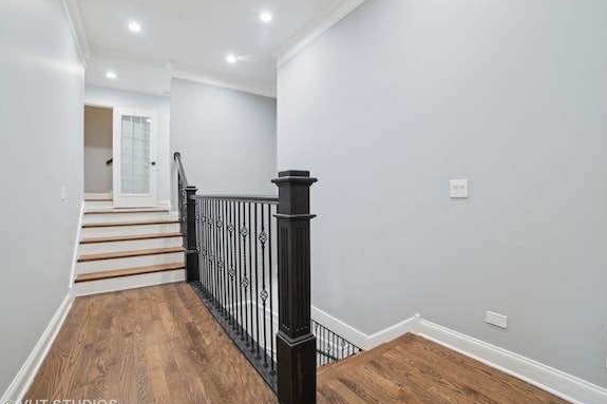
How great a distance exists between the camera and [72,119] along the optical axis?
9.67 feet

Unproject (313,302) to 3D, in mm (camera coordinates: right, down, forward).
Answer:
(110, 1158, 3298)

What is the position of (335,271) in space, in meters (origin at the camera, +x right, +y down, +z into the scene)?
(0.33, 0.72, 2.97)

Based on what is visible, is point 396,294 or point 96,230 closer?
point 396,294

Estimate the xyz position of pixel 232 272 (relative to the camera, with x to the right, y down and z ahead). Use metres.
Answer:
(-0.54, 0.54, 2.18)

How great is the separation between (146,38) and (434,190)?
3727 millimetres

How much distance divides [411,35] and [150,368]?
2848 millimetres

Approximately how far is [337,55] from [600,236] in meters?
2.49

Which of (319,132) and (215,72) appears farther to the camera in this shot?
(215,72)

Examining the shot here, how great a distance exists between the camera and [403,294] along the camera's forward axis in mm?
2243

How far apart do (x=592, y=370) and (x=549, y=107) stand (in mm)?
1312

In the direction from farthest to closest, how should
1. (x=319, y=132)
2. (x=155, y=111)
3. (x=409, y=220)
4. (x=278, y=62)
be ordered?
(x=155, y=111)
(x=278, y=62)
(x=319, y=132)
(x=409, y=220)

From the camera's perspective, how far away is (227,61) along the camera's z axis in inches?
161

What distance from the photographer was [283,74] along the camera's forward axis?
3.76m

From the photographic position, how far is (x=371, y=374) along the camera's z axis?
1526 millimetres

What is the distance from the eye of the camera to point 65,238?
8.91ft

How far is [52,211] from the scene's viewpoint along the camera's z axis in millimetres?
2220

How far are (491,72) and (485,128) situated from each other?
0.33 m

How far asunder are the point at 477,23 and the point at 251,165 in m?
3.72

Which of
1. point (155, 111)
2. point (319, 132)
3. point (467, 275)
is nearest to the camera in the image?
point (467, 275)

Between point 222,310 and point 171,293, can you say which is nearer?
point 222,310

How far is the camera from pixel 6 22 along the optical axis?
1451 millimetres

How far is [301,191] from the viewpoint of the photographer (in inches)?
50.2
